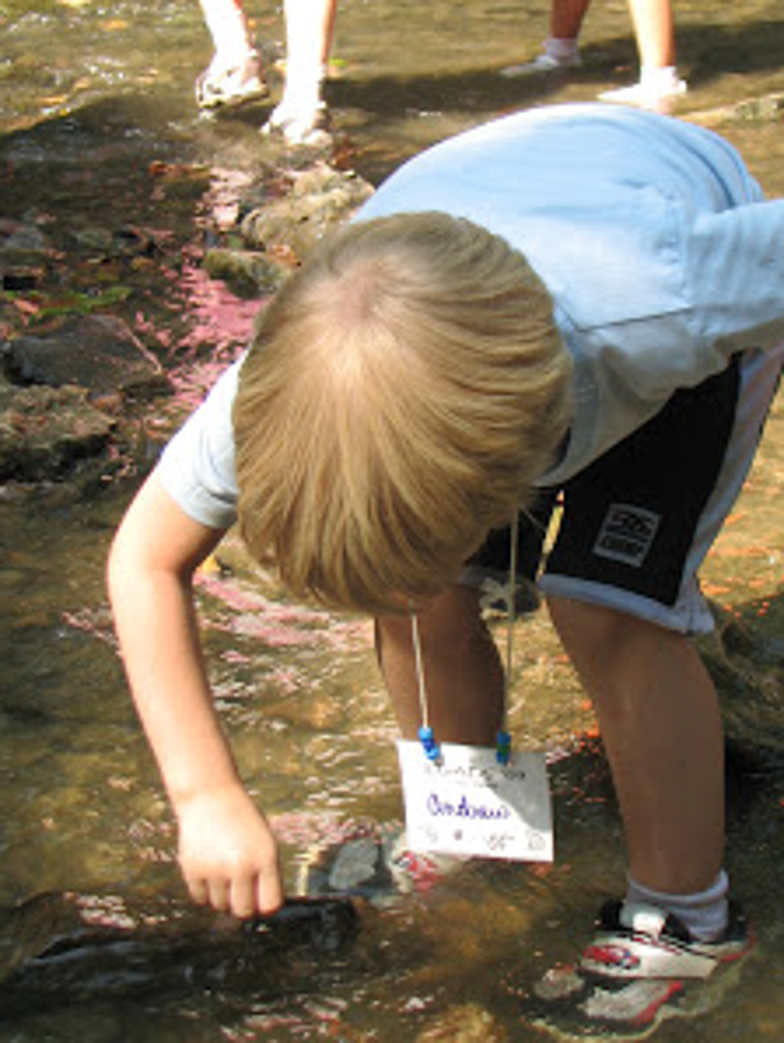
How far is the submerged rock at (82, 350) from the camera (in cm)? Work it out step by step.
Edges: (8, 370), (149, 351)
Physical span: about 27.1 cm
Span in the image = sqrt((149 - 8)^2 + (370 - 351)^2) = 142 px
Focal length: about 1840 px
Depth = focal length * physical span / span in the image = 1840 * 27.1 / 142 = 351.2 cm
